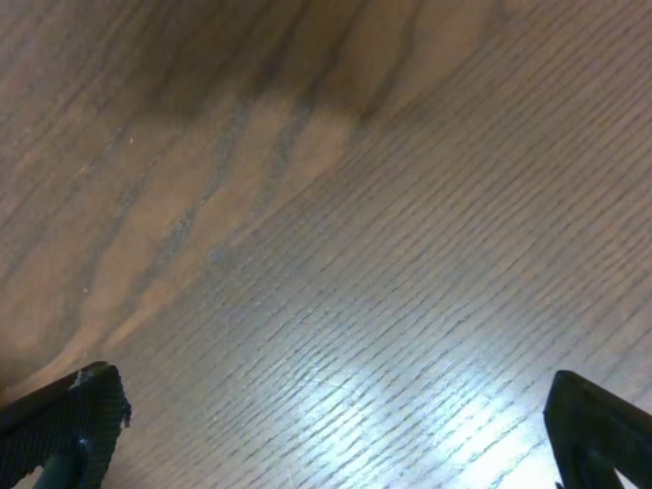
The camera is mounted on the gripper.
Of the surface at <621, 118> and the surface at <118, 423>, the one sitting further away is the surface at <621, 118>.
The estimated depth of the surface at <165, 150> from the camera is 18.2 cm.
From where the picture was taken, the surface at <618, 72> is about 16.9 cm away.
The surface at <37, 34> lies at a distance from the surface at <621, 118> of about 23.5 cm.
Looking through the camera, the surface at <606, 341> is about 19.0 cm away.
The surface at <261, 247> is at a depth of 18.8 cm.
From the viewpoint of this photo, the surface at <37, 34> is 17.5 cm away.
